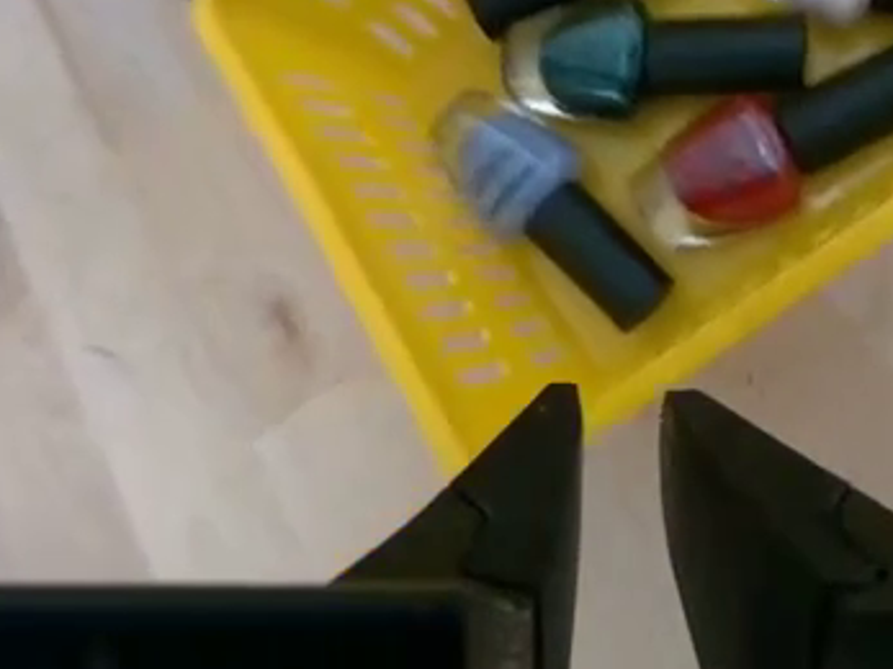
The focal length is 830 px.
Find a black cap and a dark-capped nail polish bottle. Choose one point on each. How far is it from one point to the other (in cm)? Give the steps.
Black cap: at (871, 101), depth ≈ 15.1 cm
Dark-capped nail polish bottle: at (595, 55), depth ≈ 16.7 cm
Gap in the image plane ≈ 5.1 cm
Depth gap = 16.7 - 15.1 = 1.6 cm
Distance = sqrt(gap in the image plane^2 + depth gap^2) = sqrt(5.1^2 + 1.6^2) = 5.3 cm
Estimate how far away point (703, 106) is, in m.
0.172
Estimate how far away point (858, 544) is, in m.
0.063
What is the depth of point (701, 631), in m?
0.086
